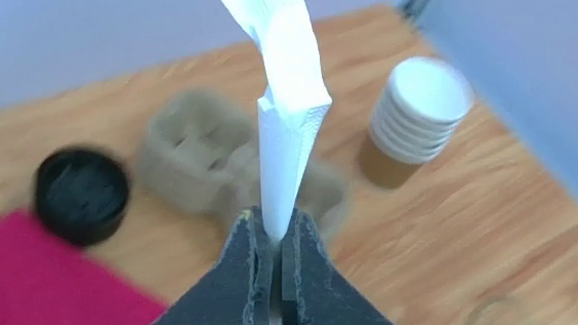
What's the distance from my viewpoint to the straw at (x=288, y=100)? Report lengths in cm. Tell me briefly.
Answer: About 11.3 cm from the camera.
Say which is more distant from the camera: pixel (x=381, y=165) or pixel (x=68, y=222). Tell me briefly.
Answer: Pixel (x=381, y=165).
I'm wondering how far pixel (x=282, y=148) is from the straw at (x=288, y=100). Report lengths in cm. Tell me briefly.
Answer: About 1.0 cm, straight-line.
